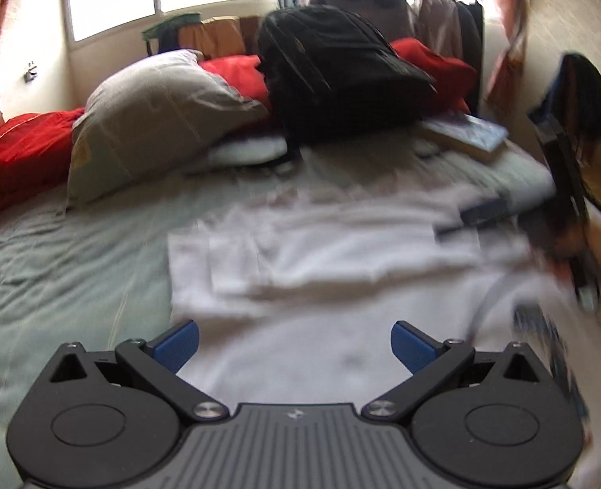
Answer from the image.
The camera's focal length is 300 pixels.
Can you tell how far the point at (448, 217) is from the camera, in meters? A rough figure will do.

0.35 meters

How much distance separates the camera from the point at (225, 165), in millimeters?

503 millimeters

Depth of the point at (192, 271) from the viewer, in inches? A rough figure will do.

12 inches

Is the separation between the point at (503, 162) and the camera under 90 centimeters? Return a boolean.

true

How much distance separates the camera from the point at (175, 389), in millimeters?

65 millimeters

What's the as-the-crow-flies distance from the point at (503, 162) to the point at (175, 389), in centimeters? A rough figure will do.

71 centimeters

